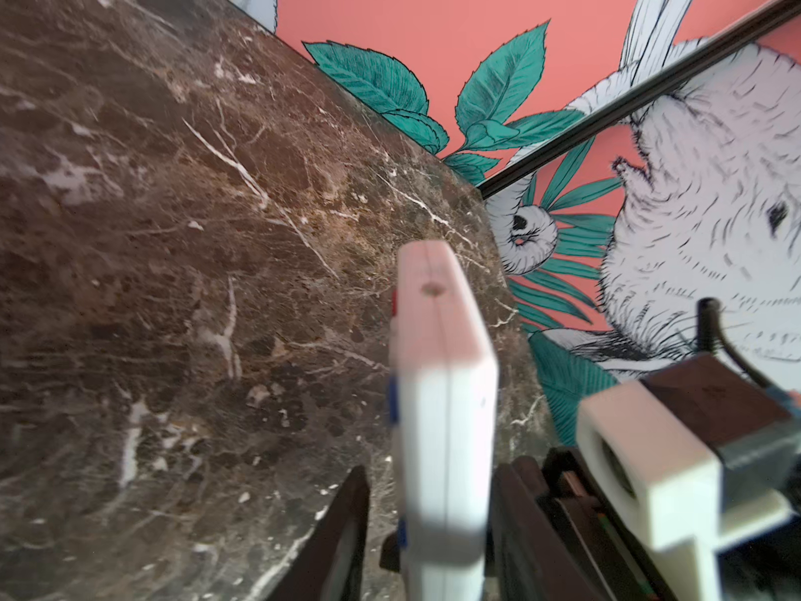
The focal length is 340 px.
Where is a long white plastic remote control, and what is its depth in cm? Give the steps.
Pixel: (432, 464)
Opposite edges: (391, 420), (495, 421)
Size in pixels = √((495 − 391)² + (421 − 420)²) = 104 px
Physical size ≈ 2.1 cm
Distance from the camera = focal length × physical size / size in pixels = 340 × 2.1 / 104 = 6.9 cm
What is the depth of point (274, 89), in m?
0.36
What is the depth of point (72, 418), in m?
0.16
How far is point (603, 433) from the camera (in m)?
0.10
